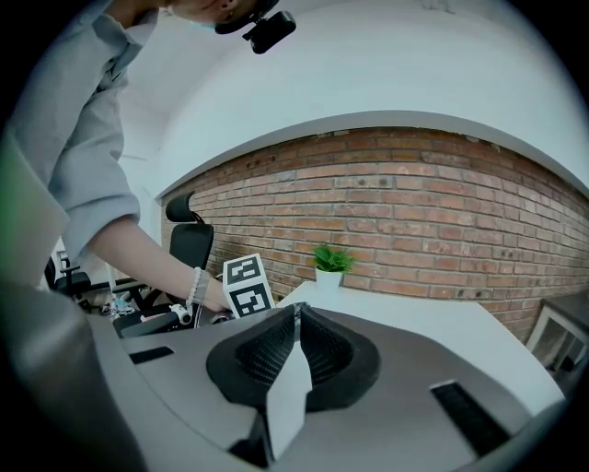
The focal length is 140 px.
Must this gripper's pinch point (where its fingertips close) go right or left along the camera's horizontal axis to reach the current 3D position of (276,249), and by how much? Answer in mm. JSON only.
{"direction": "left", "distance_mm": 95}

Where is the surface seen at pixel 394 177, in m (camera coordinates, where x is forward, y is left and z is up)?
(0.460, -0.392, 0.230)

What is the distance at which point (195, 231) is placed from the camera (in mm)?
716

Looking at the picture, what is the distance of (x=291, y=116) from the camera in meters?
0.496

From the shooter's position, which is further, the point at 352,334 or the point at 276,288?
the point at 276,288

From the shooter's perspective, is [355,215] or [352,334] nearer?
[352,334]

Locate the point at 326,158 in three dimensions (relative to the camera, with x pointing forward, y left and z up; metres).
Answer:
(0.586, -0.143, 0.357)

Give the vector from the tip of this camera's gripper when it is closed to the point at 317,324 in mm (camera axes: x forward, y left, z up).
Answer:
(-27, -21, -4)

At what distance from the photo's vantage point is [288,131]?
549mm

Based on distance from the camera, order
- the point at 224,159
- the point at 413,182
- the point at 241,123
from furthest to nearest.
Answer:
the point at 224,159 → the point at 241,123 → the point at 413,182

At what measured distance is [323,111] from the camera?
43.4 cm

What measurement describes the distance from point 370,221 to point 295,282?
1.514 feet

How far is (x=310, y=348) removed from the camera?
0.274 feet

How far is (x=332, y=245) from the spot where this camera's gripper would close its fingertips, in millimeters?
519

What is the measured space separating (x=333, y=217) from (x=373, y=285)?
0.336 meters

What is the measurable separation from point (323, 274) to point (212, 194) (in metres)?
1.105

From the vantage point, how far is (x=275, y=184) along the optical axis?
2.390 feet

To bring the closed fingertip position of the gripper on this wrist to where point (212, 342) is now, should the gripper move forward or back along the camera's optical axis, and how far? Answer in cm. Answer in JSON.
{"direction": "back", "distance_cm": 5.5}

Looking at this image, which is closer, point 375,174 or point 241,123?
point 375,174

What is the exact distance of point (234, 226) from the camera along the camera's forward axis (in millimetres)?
918

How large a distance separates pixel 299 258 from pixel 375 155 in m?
0.579

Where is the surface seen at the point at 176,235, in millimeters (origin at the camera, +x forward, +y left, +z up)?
(802, 837, 0)

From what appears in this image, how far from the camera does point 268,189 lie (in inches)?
29.73

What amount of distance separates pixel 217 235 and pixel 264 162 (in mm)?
675

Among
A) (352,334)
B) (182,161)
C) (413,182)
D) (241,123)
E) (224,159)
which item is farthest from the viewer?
(182,161)

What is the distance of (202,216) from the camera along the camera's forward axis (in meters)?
1.152

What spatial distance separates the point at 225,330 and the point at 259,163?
2.924 ft
